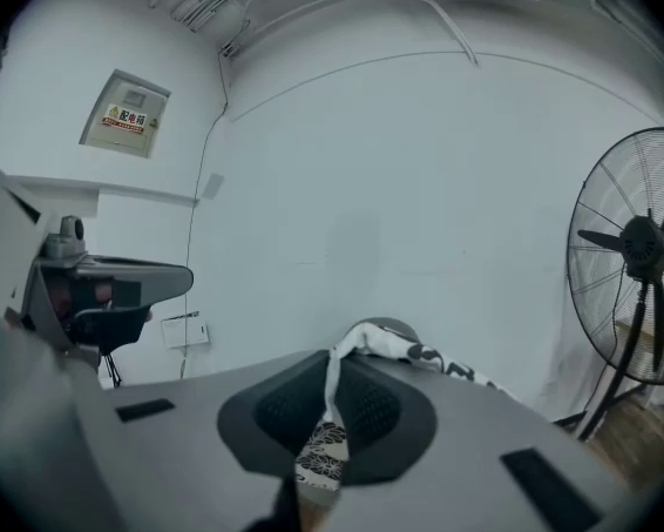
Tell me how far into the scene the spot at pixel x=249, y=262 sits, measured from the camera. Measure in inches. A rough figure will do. 41 in
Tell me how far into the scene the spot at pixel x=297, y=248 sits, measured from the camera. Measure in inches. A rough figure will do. 35 in
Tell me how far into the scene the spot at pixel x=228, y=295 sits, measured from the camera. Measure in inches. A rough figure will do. 44 in
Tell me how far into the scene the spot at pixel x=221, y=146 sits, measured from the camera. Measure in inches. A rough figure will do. 43 in
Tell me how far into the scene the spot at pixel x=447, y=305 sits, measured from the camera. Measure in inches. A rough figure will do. 26 in
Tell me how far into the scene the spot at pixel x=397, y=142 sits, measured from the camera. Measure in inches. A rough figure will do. 27 in
